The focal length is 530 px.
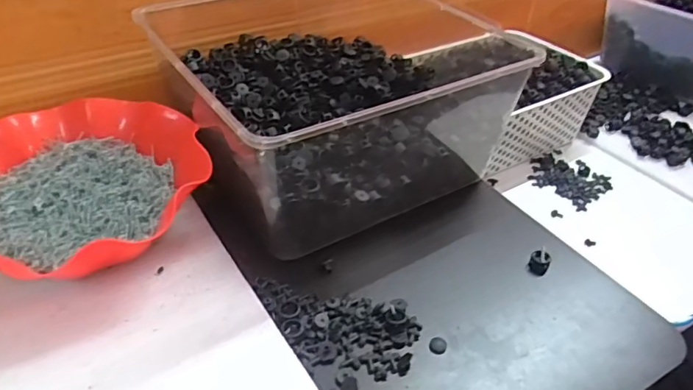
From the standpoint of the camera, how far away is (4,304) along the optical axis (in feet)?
1.361

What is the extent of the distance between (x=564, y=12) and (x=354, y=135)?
2.498 feet

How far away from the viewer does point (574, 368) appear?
38.7 centimetres

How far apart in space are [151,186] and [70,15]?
0.192 metres

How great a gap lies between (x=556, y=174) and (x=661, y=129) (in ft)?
0.708

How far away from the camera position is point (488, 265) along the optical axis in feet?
1.586

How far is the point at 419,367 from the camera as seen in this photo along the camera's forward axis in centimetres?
38.7

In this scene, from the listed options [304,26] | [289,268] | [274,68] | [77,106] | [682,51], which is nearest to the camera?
[289,268]

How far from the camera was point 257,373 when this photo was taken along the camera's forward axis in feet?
1.197

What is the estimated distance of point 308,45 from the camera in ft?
2.102

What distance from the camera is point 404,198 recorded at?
1.667 feet

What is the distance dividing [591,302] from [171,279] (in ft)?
1.149

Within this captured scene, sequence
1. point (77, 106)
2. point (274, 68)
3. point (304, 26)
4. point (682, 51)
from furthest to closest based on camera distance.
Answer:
point (682, 51) > point (304, 26) > point (274, 68) > point (77, 106)

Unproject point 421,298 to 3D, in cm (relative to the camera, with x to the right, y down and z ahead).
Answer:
(6.2, 8.6, 43.6)

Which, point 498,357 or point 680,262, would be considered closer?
point 498,357

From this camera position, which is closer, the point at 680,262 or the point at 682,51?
the point at 680,262

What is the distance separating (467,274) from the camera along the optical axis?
0.475 meters

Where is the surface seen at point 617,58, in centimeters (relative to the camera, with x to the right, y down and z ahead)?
(53.2, -26.8, 103.5)

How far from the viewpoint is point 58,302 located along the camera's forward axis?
420mm

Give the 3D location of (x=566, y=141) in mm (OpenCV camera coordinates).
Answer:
(348, -84, 831)

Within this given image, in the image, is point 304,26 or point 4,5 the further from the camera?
point 304,26

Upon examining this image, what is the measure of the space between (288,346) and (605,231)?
65.9 centimetres

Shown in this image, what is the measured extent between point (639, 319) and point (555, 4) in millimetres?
860
